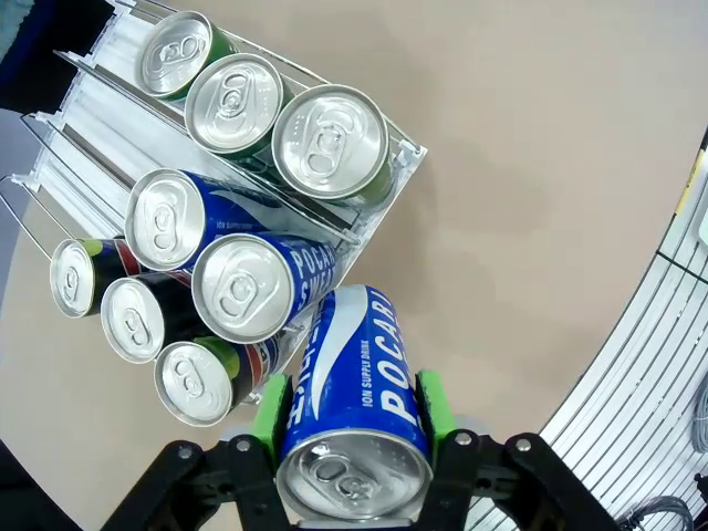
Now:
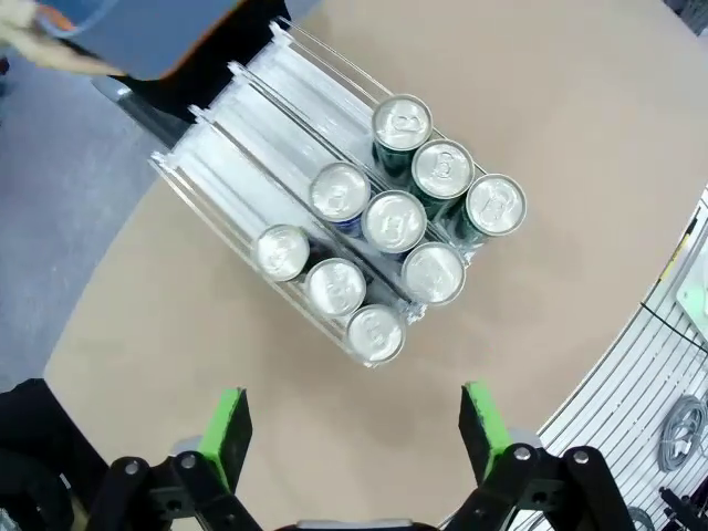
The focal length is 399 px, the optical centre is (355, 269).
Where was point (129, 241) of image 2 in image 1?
[17, 275]
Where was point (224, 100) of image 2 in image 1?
[71, 95]
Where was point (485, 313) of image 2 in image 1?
[412, 304]
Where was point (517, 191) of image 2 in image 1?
[366, 107]
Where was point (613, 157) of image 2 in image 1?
[577, 48]
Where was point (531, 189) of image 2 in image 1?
[456, 111]
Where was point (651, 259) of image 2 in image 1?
[659, 189]
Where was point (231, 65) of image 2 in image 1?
[67, 55]
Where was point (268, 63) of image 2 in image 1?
[109, 39]
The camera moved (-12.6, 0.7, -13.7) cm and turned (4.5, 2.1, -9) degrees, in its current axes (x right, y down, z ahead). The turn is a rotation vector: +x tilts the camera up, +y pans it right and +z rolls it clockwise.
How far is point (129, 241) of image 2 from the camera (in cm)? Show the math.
Match in image 1: (17, 275)
Lens distortion: too large to triangulate
Depth by eye: about 49.8 cm
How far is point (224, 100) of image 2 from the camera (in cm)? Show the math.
Match in image 1: (71, 95)
Lens distortion: too large to triangulate
Depth by eye: about 47.7 cm
